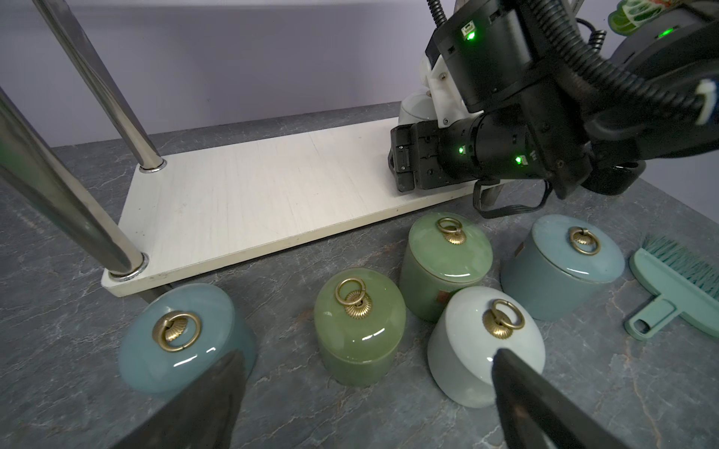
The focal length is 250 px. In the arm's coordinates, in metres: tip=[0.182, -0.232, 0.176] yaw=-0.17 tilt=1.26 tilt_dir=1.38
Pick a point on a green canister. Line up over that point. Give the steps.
Green canister: pixel (360, 314)
Spot straight below the gripper: (349, 434)
Gap right in the picture: about 0.003 m
Gap up in the picture: about 0.057 m
Picture right, in the arm's axes = (cos(yaw), sin(yaw)) = (cos(-0.17), sin(-0.17)) = (0.986, -0.169)
Picture up, in the arm's axes = (-sin(yaw), cos(yaw)) = (0.169, 0.986)
Move = gap right * picture right + gap up * picture up = 0.003 * (0.986, -0.169) + 0.057 * (0.169, 0.986) = (0.013, 0.056) m
Target = tip + move = (0.182, -0.232) + (0.013, 0.056) = (0.195, -0.176) m
Distance to move = sqrt(0.013^2 + 0.056^2) = 0.057 m
Lined up before moving (within 0.02 m)? 0.057 >= 0.02, so no
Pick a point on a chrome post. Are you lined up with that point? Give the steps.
Chrome post: pixel (63, 24)
Spot straight below the gripper: (349, 434)
Gap right in the picture: about -0.274 m
Gap up in the picture: about 0.247 m
Picture right, in the arm's axes = (cos(yaw), sin(yaw)) = (cos(-0.17), sin(-0.17)) = (0.986, -0.169)
Picture up, in the arm's axes = (-sin(yaw), cos(yaw)) = (0.169, 0.986)
Move = gap right * picture right + gap up * picture up = -0.274 * (0.986, -0.169) + 0.247 * (0.169, 0.986) = (-0.228, 0.290) m
Target = tip + move = (0.182, -0.232) + (-0.228, 0.290) = (-0.046, 0.058) m
Distance to move = sqrt((-0.228)^2 + 0.290^2) = 0.369 m
Lined up (within 0.02 m)? 0.369 >= 0.02, so no
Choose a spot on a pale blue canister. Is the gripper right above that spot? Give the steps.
Pale blue canister: pixel (567, 262)
Spot straight below the gripper: (349, 434)
Gap right in the picture: about 0.194 m
Gap up in the picture: about 0.108 m
Picture right, in the arm's axes = (cos(yaw), sin(yaw)) = (cos(-0.17), sin(-0.17)) = (0.986, -0.169)
Picture up, in the arm's axes = (-sin(yaw), cos(yaw)) = (0.169, 0.986)
Move = gap right * picture right + gap up * picture up = 0.194 * (0.986, -0.169) + 0.108 * (0.169, 0.986) = (0.210, 0.074) m
Target = tip + move = (0.182, -0.232) + (0.210, 0.074) = (0.392, -0.158) m
Distance to move = sqrt(0.210^2 + 0.074^2) = 0.223 m
Lined up (within 0.02 m)? 0.223 >= 0.02, so no
